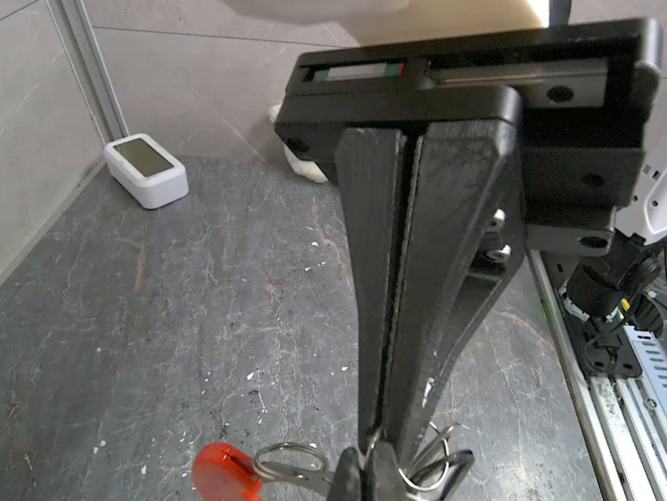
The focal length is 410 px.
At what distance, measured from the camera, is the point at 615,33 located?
0.282 ft

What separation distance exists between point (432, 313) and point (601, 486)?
17.22 inches

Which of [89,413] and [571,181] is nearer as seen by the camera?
[571,181]

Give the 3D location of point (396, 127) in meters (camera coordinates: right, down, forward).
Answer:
(0.017, -0.030, 0.104)

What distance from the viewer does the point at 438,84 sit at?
106 mm

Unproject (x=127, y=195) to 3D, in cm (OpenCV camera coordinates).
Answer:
(-32.4, -8.4, 67.9)

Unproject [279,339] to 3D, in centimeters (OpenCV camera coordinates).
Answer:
(-6.1, 9.9, 50.0)

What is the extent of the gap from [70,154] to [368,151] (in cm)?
73.3

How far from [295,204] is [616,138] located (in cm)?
58.6

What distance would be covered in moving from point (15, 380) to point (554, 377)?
597 millimetres

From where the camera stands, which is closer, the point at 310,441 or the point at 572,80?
the point at 572,80

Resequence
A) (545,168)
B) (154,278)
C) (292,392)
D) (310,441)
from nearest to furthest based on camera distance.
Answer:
(545,168) < (310,441) < (292,392) < (154,278)

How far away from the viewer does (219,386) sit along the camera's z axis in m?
0.461

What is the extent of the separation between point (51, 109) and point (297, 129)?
683 millimetres

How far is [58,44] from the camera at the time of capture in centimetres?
64.8

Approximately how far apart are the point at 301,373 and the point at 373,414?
383mm

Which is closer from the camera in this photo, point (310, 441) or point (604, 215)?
point (604, 215)

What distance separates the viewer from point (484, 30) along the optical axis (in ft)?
0.329

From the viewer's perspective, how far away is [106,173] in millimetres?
712

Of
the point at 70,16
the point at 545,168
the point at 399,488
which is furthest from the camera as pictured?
the point at 70,16

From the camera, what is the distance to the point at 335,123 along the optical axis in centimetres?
11.3

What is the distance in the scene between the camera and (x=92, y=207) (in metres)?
0.656

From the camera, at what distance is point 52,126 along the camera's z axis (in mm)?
651
